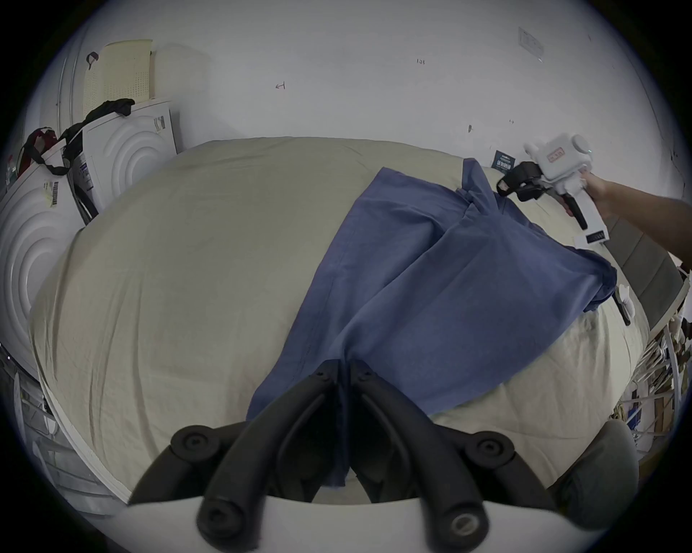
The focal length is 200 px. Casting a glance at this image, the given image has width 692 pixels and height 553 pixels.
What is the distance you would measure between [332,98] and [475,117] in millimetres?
753

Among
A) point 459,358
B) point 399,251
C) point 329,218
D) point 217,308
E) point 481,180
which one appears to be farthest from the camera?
point 481,180

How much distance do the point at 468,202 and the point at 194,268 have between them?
43.5cm

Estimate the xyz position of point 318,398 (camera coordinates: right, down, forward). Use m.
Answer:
(-0.012, 0.050, 0.074)

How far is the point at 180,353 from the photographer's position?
4.83 inches

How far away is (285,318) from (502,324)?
0.196 meters

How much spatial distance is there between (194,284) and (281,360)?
12.6 cm

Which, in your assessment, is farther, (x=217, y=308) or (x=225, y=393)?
(x=217, y=308)

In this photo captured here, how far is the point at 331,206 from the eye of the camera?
0.928 feet

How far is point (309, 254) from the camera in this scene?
8.27 inches

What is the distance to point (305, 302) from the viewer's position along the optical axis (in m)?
0.168

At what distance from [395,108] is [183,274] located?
3.499ft

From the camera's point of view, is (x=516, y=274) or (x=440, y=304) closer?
(x=440, y=304)

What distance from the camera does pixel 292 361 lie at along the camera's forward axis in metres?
0.133

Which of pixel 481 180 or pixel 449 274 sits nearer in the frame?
pixel 449 274

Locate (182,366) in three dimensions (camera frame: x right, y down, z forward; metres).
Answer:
(-0.129, 0.070, 0.116)

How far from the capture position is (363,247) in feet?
0.716

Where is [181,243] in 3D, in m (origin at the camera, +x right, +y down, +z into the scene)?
(-0.218, -0.045, 0.211)

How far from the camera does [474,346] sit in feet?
0.461

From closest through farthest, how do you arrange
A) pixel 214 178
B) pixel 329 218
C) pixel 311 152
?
pixel 329 218 < pixel 214 178 < pixel 311 152

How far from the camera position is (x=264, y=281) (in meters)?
0.182

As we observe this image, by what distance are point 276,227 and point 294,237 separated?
0.033 m

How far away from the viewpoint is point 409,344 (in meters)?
0.145
